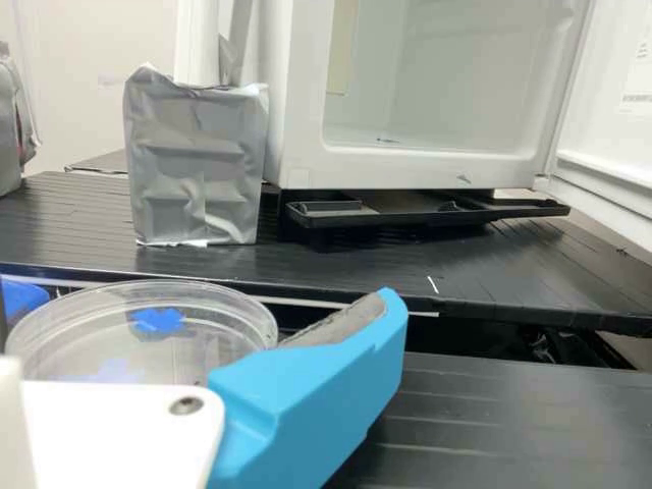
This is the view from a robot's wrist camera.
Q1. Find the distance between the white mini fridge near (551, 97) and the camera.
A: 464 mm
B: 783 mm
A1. A

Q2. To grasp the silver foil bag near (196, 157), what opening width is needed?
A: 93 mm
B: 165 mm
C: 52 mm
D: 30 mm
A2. A

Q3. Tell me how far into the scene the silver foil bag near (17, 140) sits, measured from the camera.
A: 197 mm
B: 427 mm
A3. B

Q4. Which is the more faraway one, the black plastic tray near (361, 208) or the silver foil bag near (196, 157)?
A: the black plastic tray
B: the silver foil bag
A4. A

